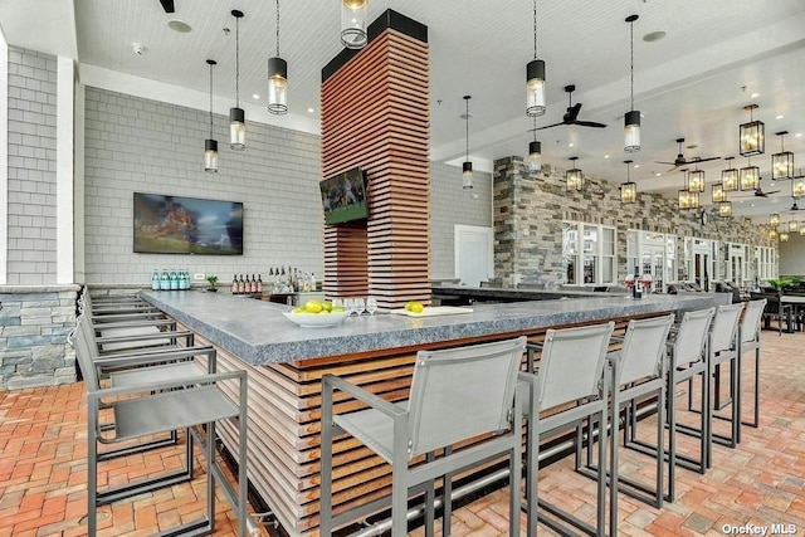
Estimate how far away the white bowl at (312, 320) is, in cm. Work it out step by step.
Endpoints: (284, 315), (348, 315)
Actual span ≈ 28.2 cm
Apparent span = 348 - 284 = 64 px
Focal length ≈ 430 px
Distance from the camera = focal length * actual span / apparent span = 430 * 28.2 / 64 = 189.5 cm
